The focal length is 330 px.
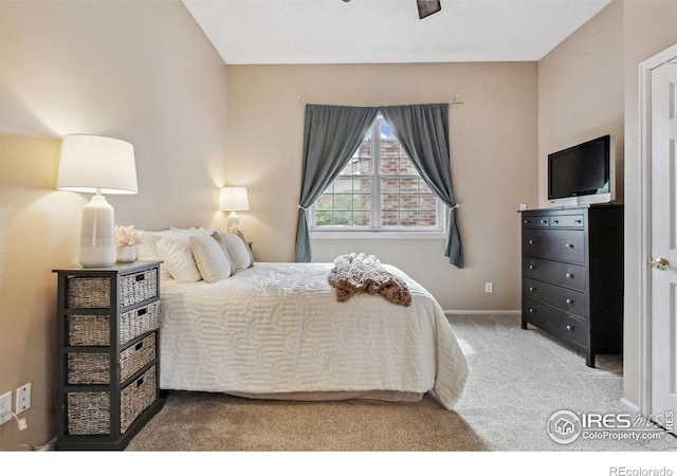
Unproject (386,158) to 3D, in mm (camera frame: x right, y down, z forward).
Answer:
(597, -990, 4070)

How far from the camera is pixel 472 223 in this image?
3.92m

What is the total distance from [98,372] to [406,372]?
1508 millimetres

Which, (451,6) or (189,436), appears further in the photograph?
(451,6)

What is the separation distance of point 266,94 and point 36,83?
2.73 meters

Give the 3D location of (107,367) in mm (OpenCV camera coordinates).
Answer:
(-1039, 583, 1477)

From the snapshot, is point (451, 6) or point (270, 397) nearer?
point (270, 397)

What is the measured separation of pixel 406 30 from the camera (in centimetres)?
325

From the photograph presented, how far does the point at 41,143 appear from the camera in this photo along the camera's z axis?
1.50 metres

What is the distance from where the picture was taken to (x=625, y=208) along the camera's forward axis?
1886 mm

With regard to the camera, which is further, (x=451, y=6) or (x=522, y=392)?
(x=451, y=6)

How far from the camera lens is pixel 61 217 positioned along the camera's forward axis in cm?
160

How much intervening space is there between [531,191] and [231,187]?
3507mm

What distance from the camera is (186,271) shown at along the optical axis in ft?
6.97

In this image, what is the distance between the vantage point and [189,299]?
6.19ft

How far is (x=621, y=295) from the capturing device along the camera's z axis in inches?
97.9

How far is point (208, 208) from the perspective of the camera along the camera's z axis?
3.49m

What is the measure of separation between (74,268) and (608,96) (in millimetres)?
4121

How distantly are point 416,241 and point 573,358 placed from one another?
1881 millimetres

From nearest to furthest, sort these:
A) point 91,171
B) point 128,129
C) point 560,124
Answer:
1. point 91,171
2. point 128,129
3. point 560,124

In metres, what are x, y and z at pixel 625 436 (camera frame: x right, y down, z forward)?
(1.43, 0.99, 1.63)

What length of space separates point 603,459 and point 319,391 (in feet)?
4.48

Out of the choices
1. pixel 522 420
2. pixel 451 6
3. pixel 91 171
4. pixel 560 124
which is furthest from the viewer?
pixel 560 124
